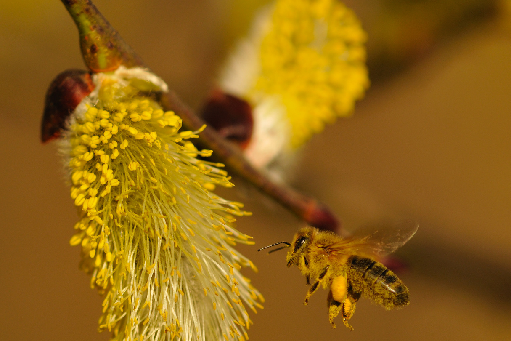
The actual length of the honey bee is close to 0.6 inches.
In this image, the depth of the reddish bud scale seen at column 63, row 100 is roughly 2.2 inches.
